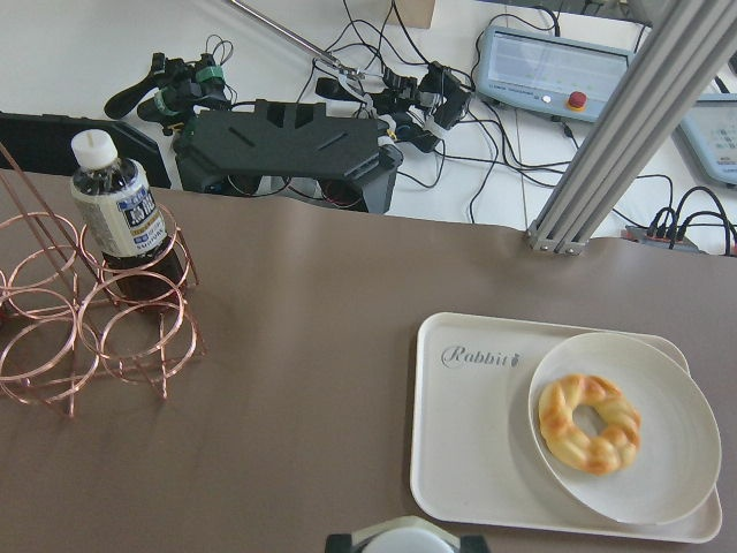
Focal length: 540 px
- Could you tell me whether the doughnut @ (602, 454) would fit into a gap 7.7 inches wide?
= yes
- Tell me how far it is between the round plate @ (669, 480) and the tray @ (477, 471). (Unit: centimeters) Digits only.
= 19.5
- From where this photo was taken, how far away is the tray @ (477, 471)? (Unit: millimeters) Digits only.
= 529
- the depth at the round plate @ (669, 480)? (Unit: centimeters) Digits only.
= 53.5
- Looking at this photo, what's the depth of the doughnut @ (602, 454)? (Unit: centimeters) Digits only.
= 52.0
